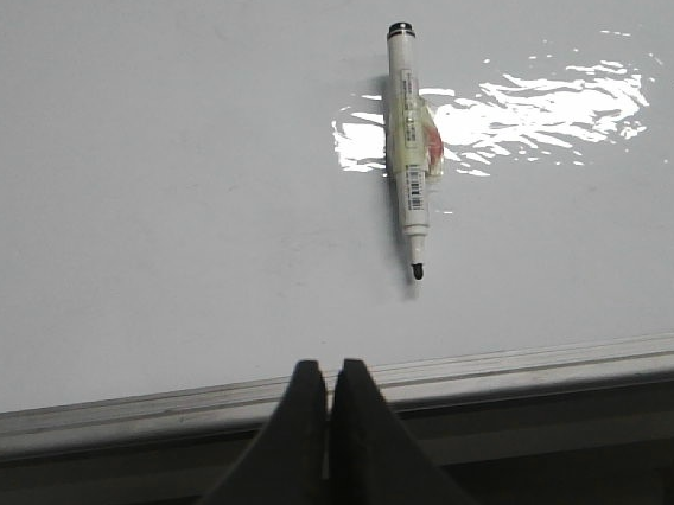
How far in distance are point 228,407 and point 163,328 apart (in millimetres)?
52

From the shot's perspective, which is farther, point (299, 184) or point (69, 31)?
point (69, 31)

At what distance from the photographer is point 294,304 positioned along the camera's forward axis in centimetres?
29.7

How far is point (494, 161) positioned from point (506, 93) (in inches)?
1.73

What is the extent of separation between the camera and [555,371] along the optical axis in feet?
0.929

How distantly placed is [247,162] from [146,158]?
0.055m

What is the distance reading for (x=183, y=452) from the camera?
281 millimetres

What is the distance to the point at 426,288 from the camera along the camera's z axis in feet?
0.984

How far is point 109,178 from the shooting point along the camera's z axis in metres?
0.316

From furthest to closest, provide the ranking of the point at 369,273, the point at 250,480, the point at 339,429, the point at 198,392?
the point at 369,273
the point at 198,392
the point at 339,429
the point at 250,480

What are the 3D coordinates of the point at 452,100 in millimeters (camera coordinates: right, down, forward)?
(66, -87, 332)

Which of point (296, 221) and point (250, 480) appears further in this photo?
point (296, 221)

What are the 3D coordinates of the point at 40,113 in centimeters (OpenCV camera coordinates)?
(-16.6, -7.8, 32.8)

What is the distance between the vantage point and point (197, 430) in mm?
272

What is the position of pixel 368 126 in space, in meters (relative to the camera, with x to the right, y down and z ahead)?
(0.018, -0.071, 0.326)

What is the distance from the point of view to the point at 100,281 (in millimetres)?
300

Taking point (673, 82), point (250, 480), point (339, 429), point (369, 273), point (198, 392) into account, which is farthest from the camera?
point (673, 82)

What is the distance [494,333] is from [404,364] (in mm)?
48

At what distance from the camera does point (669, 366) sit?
0.285 metres

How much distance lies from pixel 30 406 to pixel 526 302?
9.71 inches

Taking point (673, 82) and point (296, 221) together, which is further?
point (673, 82)

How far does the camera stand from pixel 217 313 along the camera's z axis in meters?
0.295

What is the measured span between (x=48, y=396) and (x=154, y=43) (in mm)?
203
